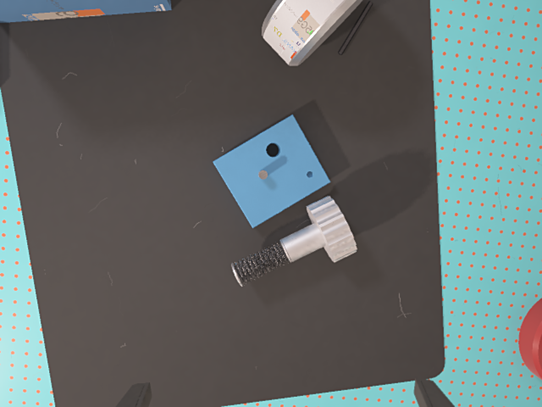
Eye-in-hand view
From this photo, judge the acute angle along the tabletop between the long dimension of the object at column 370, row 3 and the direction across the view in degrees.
58

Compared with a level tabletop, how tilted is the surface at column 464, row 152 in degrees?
0

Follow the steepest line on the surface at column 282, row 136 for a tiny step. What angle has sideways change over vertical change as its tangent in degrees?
90

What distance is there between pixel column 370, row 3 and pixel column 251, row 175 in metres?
0.16

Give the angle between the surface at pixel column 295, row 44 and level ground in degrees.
61

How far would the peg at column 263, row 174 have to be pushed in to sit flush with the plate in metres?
0.01

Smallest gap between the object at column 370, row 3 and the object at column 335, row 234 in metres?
0.11

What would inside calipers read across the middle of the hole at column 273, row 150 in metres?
0.01

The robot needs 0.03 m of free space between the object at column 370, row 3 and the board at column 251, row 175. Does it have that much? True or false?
true

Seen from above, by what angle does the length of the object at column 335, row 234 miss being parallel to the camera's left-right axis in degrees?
25

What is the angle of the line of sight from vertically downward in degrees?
8

